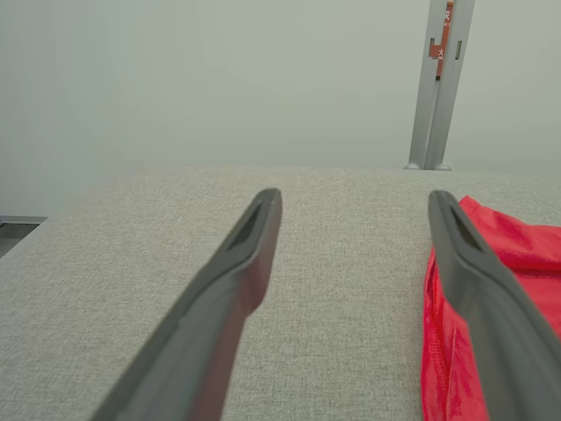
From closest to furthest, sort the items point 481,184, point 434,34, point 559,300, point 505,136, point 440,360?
point 440,360 < point 559,300 < point 481,184 < point 434,34 < point 505,136

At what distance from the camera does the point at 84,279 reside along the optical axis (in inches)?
12.81

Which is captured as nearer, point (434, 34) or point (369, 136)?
point (434, 34)

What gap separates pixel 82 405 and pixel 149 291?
0.287 ft

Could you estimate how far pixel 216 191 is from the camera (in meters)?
0.431

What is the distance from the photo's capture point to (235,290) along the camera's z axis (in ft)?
0.255

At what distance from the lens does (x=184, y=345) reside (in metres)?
0.067

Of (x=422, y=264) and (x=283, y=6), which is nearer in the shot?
(x=422, y=264)

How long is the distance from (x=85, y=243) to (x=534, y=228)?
0.398 m

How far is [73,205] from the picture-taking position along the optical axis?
0.451m

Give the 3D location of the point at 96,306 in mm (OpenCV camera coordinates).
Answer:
(-132, 70, 297)

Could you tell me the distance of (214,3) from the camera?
65.7 centimetres

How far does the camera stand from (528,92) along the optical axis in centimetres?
65.3

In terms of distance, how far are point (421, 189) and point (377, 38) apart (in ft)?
1.235

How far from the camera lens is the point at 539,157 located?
717 mm

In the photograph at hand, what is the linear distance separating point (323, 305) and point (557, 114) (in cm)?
71.5

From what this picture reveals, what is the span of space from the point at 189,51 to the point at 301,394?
2.166 ft

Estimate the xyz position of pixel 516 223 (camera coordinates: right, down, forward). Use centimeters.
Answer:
(20.8, 1.3, 29.9)

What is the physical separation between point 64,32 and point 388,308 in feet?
2.528

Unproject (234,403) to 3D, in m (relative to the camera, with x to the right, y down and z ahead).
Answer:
(-0.025, 0.109, 0.224)

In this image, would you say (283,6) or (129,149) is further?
(129,149)

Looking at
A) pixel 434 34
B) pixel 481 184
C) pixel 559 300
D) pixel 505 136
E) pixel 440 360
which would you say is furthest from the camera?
pixel 505 136

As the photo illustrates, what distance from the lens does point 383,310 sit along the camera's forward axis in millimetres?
265
